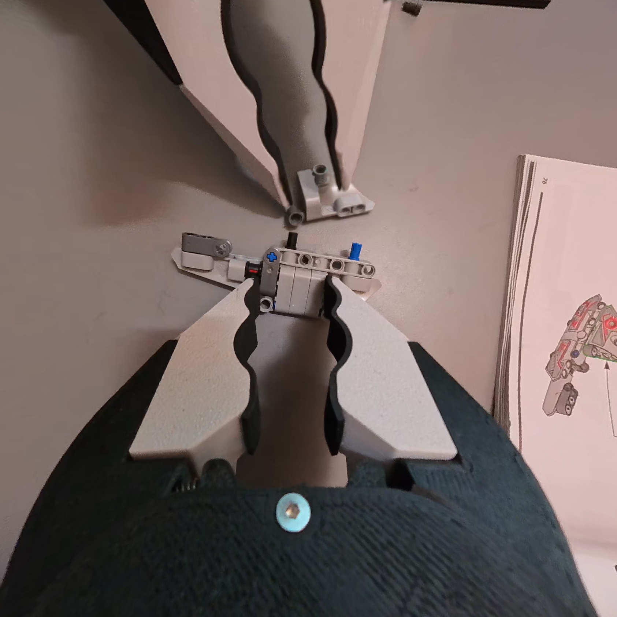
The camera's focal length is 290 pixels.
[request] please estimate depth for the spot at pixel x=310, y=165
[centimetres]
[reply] Around 16.2 cm
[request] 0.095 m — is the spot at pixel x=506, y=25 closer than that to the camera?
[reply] Nope
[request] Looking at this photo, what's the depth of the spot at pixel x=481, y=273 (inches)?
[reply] Around 6.5 in
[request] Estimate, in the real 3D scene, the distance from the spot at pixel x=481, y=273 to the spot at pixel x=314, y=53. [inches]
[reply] Around 5.2 in
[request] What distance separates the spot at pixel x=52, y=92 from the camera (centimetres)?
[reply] Around 15.3 cm
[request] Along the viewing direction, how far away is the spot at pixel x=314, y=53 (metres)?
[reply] Around 0.103 m
